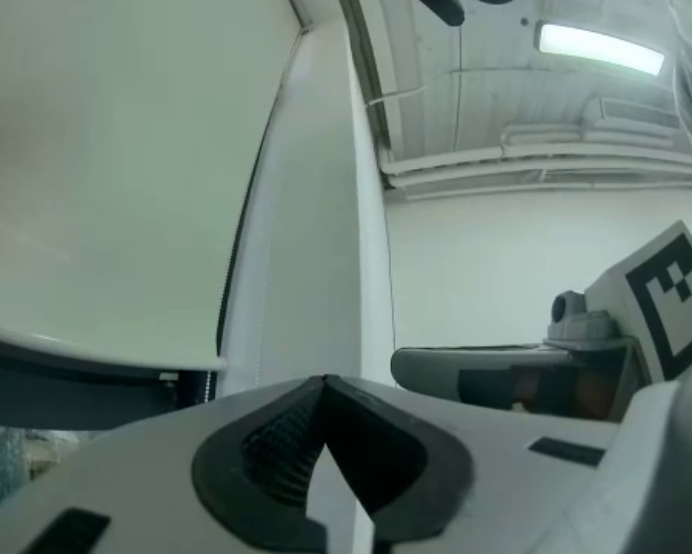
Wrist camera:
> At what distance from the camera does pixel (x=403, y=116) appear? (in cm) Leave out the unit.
155.1
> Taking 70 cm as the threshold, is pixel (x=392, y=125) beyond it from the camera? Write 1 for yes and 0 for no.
1
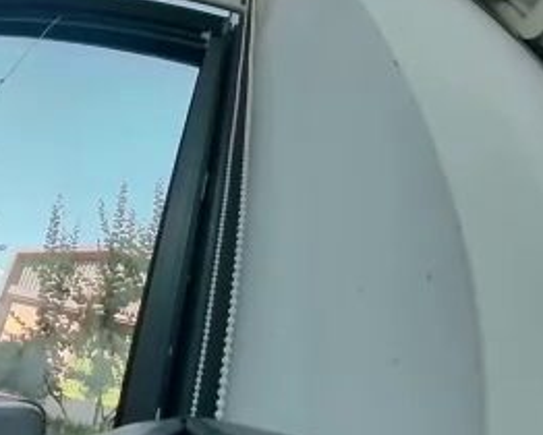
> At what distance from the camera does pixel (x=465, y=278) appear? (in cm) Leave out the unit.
8.1
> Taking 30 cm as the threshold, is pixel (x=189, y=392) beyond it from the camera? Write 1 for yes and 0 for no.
0
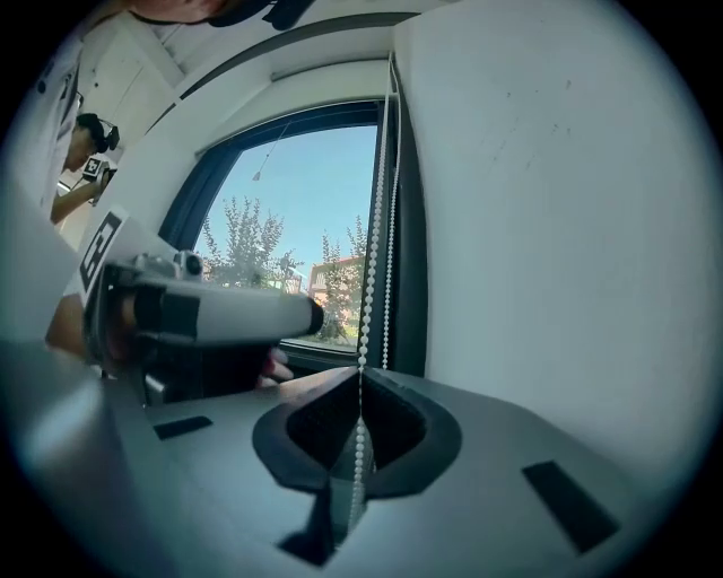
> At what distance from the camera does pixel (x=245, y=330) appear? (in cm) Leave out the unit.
6.9
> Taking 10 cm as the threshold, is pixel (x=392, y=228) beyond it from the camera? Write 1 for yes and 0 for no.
1
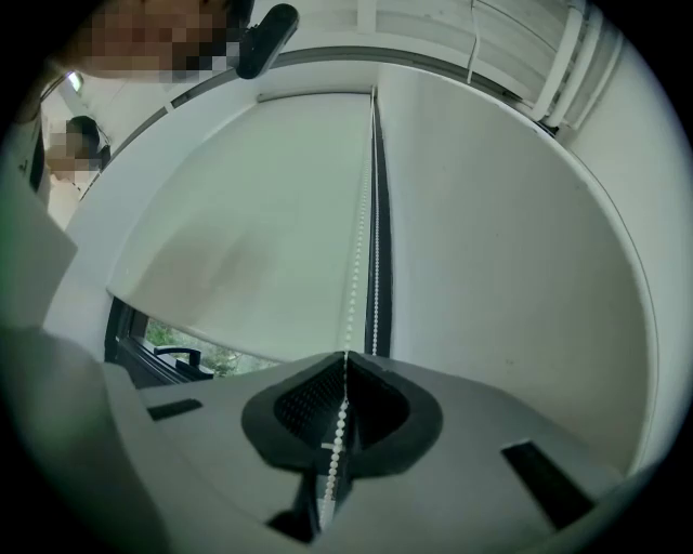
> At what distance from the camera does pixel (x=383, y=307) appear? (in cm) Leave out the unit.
22.4
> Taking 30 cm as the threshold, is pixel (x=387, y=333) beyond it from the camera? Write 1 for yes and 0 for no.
0
